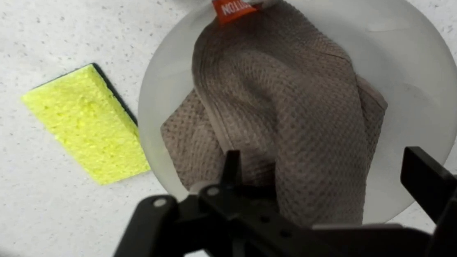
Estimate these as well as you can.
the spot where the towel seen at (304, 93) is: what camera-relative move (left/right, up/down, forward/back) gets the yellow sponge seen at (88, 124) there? 18.1 centimeters right; 1.5 centimeters up; 10.7 centimeters back
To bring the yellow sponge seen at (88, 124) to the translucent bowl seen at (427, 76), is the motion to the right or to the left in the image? right
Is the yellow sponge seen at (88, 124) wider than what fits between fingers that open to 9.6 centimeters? no
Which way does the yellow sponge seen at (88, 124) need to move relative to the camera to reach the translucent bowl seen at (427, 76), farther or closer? closer
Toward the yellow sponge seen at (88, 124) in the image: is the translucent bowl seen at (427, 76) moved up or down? down
